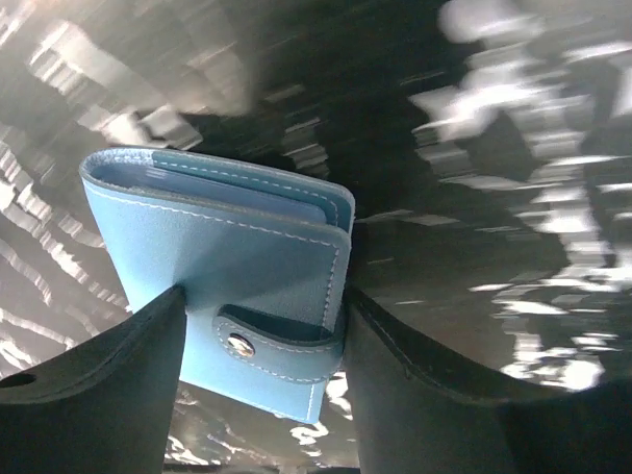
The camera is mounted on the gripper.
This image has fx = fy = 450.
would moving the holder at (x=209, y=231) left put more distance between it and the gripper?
yes
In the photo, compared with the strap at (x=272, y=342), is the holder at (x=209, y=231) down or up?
up
